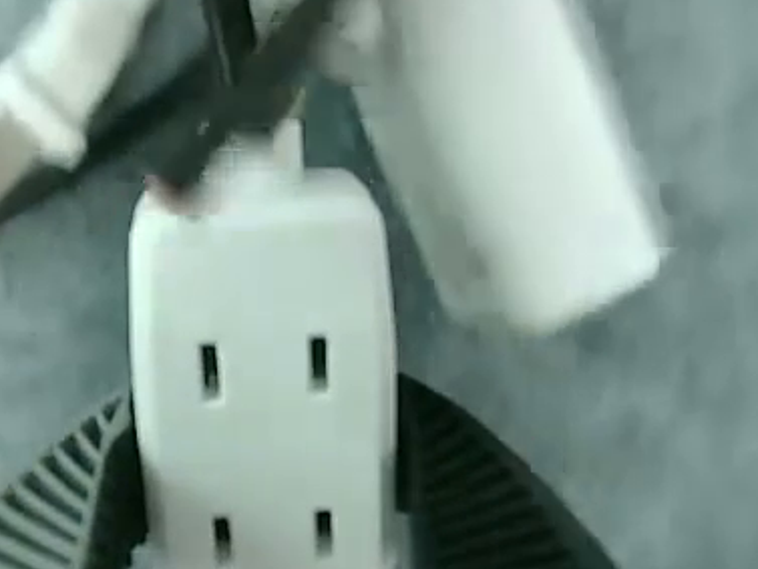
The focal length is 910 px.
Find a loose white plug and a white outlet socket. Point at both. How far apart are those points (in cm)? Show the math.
Loose white plug: at (43, 103), depth ~ 10.3 cm
White outlet socket: at (264, 378), depth ~ 10.1 cm
Difference across the image ~ 4.0 cm
Depth difference = 10.3 - 10.1 = 0.2 cm
Total distance = sqrt(difference across the image**2 + depth difference**2) = sqrt(4.0**2 + 0.2**2) = 4.0 cm
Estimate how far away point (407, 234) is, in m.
0.13
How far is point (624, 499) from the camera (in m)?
0.14
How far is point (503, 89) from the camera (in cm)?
10.2
